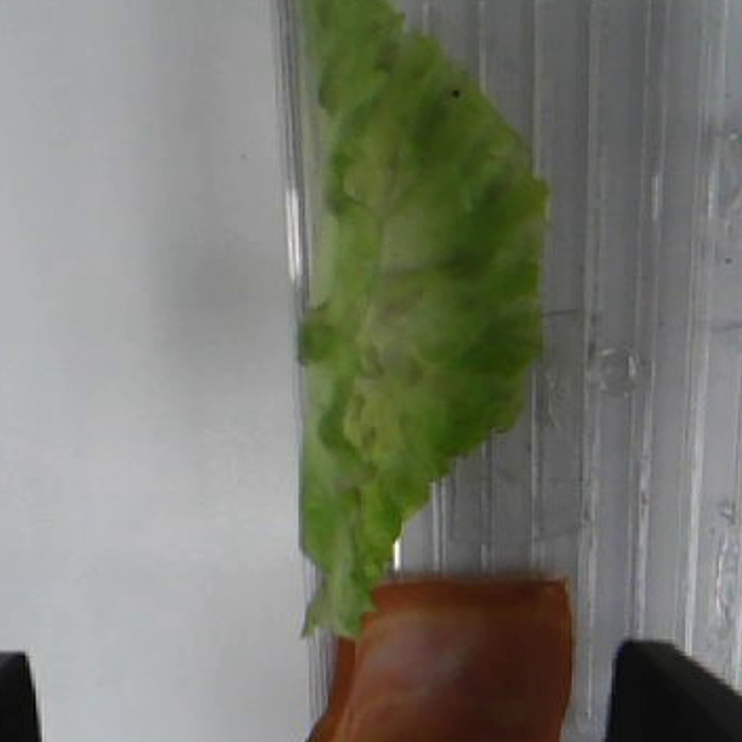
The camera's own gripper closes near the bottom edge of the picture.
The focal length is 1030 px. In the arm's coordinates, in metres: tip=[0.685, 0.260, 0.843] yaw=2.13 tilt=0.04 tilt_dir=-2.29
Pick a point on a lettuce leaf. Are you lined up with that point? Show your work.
Lettuce leaf: at (421, 326)
Where the gripper would land: (316, 570)
Error right in the picture ≈ 0.022 m
Error up in the picture ≈ 0.025 m
Picture right, in the arm's axes = (cos(yaw), sin(yaw)) = (cos(2.13), sin(2.13)) = (-0.531, 0.848)
Picture up, in the arm's axes = (-sin(yaw), cos(yaw)) = (-0.848, -0.531)
Move = error right × picture right + error up × picture up = 0.022 × (-0.531, 0.848) + 0.025 × (-0.848, -0.531) = (-0.033, 0.005) m
New position = tip + move = (0.685, 0.260) + (-0.033, 0.005) = (0.652, 0.265) m
Distance to move = √((-0.033)² + 0.005²) = 0.033 m
Lined up (within 0.02 m)? 0.033 ≥ 0.02, so no
